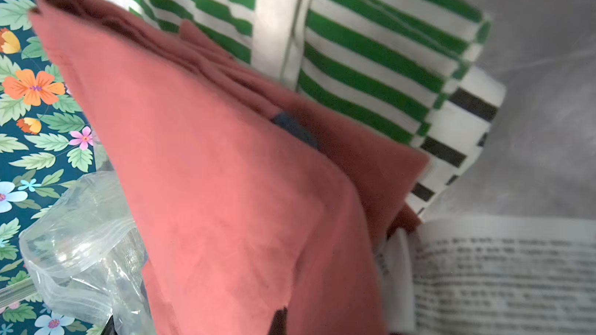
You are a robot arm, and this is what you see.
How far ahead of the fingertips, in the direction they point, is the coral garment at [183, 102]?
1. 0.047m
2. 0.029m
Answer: 2.
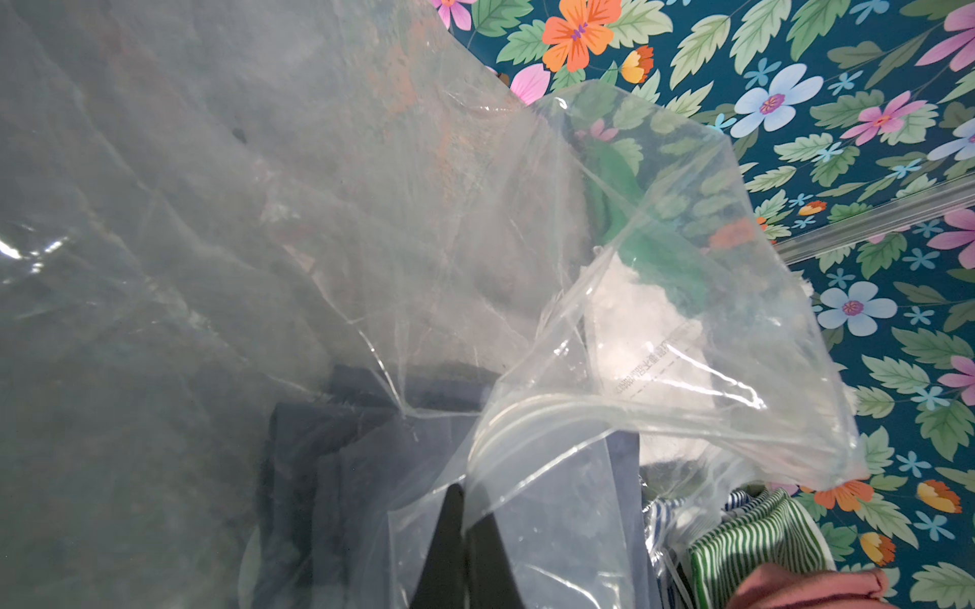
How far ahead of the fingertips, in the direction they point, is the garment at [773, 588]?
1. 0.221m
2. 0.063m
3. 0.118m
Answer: 2.
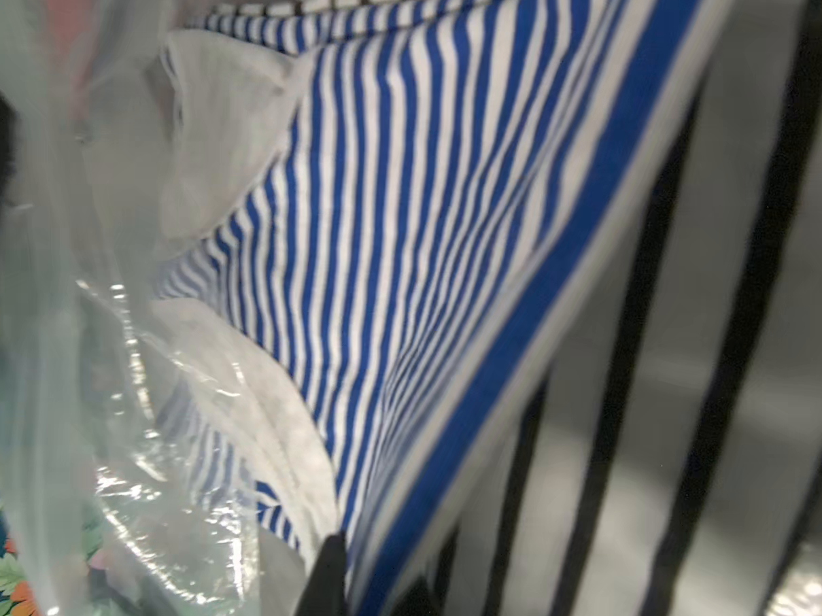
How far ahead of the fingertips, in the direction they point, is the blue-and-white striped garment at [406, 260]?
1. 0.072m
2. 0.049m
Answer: 1.
